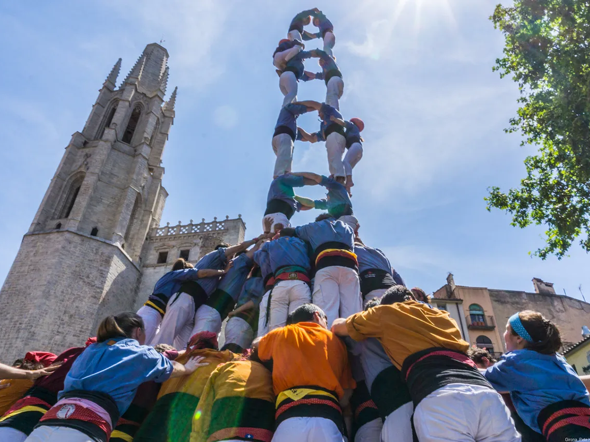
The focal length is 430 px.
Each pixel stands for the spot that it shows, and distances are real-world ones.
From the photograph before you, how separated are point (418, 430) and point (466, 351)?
2.60 ft

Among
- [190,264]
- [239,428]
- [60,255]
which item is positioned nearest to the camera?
[239,428]

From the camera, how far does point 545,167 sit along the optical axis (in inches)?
518

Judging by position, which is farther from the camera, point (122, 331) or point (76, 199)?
point (76, 199)

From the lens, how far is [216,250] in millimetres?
8578

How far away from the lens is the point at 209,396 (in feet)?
12.1

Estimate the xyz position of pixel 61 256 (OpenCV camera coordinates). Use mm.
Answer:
(-14701, 2252, 27518)

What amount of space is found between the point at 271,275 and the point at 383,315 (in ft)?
12.7

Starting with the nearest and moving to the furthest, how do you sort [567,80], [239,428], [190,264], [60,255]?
[239,428], [190,264], [567,80], [60,255]

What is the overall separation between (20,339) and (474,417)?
89.2 ft

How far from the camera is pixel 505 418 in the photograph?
9.29 ft

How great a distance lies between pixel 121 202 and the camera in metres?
33.2

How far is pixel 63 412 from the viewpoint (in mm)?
3234

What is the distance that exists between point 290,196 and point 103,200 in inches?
1051

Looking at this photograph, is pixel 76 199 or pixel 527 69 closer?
pixel 527 69

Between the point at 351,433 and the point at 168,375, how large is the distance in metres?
1.69

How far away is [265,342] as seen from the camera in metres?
3.83

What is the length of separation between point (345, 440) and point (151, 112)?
41.2m

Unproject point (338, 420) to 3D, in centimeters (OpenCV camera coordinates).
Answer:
(32, 148, 320)

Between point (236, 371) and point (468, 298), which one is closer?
point (236, 371)

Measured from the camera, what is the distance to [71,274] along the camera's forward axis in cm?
2712

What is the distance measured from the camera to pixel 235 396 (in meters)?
3.49

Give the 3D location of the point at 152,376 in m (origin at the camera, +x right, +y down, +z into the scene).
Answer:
(-1.20, 1.31, 3.68)
